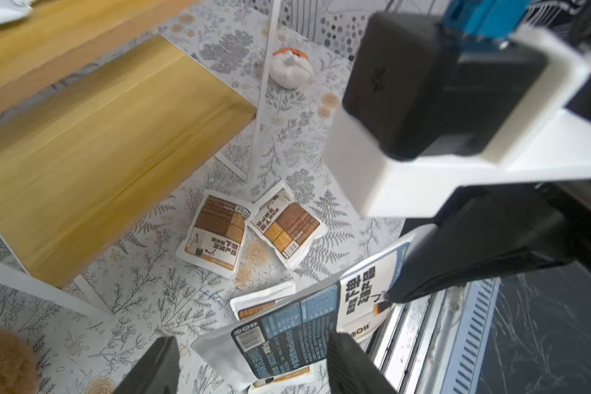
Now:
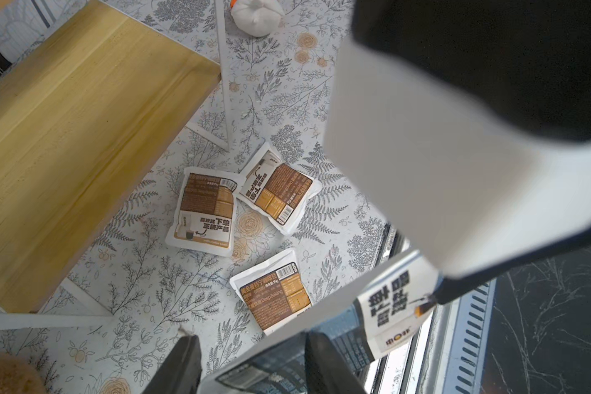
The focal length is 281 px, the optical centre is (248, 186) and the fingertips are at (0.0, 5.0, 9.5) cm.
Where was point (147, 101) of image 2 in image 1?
[189, 125]
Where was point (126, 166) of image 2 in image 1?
[163, 176]
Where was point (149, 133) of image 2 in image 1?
[188, 152]
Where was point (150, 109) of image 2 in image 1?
[190, 132]
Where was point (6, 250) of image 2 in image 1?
[47, 228]
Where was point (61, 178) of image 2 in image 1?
[105, 176]
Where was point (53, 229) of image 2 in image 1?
[91, 218]
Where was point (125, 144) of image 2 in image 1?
[165, 157]
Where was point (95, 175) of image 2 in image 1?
[136, 178]
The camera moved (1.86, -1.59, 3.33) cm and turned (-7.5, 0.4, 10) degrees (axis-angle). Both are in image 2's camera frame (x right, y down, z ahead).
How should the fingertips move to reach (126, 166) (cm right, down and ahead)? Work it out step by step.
In image 1: (163, 176)
Lens distortion: small
With the camera's turn undone = (163, 176) rotated by (7.5, -0.4, -10) degrees = (156, 154)
Parallax in x = 156 − 126 = 30 px
Pixels from centre = 156 − 248 = -92 px
Depth = (focal length × move right − pixels from centre × move ahead) ÷ parallax = (281 × 1.86 − (-92) × 3.33) ÷ 30 = (522.66 − (-306.36)) ÷ 30 = 829.02 ÷ 30 = 27.6 cm
Right of the camera = (x − centre x) × depth ÷ focal length = (126 − 248) × 27.6 ÷ 281 = -12.0 cm
Down from the camera = (y − centre y) × depth ÷ focal length = (166 − 186) × 27.6 ÷ 281 = -2.0 cm
Offset = (right, down, depth) − fingertips = (-12.0, -2.0, 27.6) − (0.0, 5.0, 9.5) = (-12.0, -7.0, 18.1) cm
Would closing now pinch that exact spot? no
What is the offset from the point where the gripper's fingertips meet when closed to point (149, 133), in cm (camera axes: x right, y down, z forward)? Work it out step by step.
In image 1: (188, 152)
Lens distortion: small
With the camera's turn undone = (188, 152) rotated by (7.5, -0.4, -10) degrees = (176, 125)
Parallax in x = 176 − 149 = 27 px
Pixels from centre = 176 − 248 = -72 px
Depth = (focal length × move right − pixels from centre × move ahead) ÷ parallax = (281 × 1.86 − (-72) × 3.33) ÷ 27 = (522.66 − (-239.76)) ÷ 27 = 762.42 ÷ 27 = 28.2 cm
Right of the camera ≈ -10.0 cm
Down from the camera ≈ -5.0 cm
Offset = (right, down, depth) − fingertips = (-10.0, -5.0, 28.2) − (0.0, 5.0, 9.5) = (-10.0, -10.0, 18.7) cm
Would closing now pinch that exact spot? no
